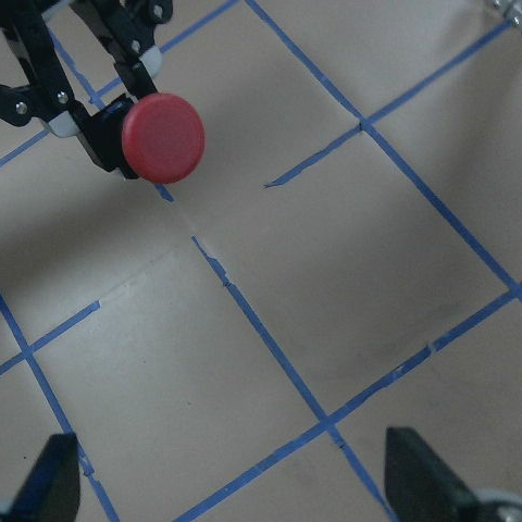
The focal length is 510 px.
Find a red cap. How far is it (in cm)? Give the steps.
Location: (163, 129)
Edges: (163, 94), (163, 183)
Size in the image = 183 - 94 = 89 px
True size ≈ 4.0 cm
Depth = focal length * true size / size in the image = 510 * 4.0 / 89 = 22.9 cm
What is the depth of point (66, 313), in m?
0.595
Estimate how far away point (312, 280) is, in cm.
55.6
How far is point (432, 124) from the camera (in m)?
0.578
